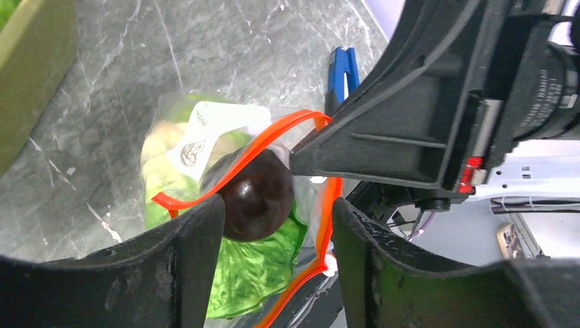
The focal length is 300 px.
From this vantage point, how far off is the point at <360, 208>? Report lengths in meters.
about 0.485 meters
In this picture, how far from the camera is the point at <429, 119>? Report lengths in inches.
about 6.1 inches
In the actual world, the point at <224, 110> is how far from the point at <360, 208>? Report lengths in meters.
about 0.346 meters
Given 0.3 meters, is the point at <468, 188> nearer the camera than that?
yep
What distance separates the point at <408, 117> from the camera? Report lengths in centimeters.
about 15.4 centimeters
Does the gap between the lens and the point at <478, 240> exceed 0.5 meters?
yep
